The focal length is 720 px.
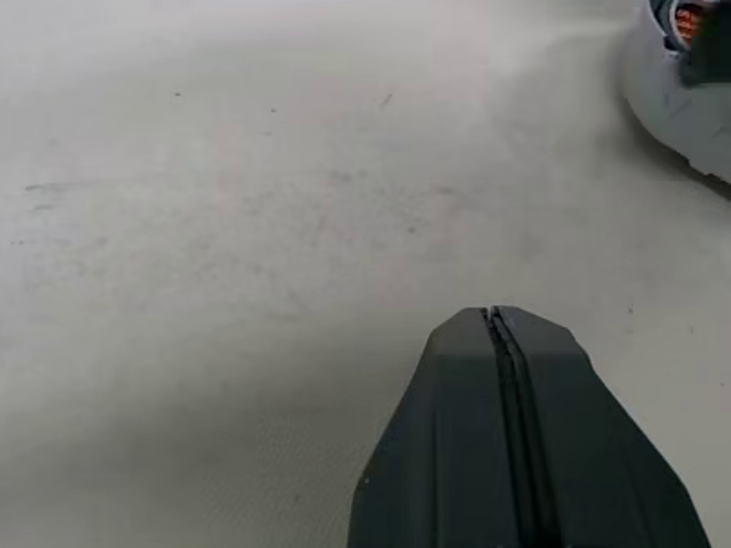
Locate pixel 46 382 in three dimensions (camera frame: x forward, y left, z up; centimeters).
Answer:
(13.4, 5.8, -2.0)

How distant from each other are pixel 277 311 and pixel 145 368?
27 millimetres

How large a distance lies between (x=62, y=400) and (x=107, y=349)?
0.01m

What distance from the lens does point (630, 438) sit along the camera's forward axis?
6.6 centimetres

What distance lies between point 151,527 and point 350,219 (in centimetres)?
7.7

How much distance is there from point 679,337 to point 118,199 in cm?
12.7

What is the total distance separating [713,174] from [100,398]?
5.54 inches

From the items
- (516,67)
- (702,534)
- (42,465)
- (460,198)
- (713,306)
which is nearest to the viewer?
(702,534)

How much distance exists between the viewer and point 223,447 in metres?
0.12

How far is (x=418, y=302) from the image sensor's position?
0.15 m

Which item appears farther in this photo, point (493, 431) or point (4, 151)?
point (4, 151)

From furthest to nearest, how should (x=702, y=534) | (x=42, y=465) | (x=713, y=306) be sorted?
(x=713, y=306) > (x=42, y=465) > (x=702, y=534)

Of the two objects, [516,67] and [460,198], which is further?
[516,67]

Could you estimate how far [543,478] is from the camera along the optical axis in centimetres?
6.1

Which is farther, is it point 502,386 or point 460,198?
point 460,198

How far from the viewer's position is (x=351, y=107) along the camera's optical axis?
190 mm

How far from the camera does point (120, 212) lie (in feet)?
0.55

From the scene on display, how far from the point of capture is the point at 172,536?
0.11 metres

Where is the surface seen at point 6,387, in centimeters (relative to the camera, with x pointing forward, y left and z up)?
(13.4, 6.4, -2.1)

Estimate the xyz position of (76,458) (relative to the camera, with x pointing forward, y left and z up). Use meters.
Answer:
(0.123, 0.048, -0.031)

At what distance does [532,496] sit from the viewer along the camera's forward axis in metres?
0.06

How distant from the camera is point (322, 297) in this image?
148 millimetres

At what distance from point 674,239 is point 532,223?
33 millimetres
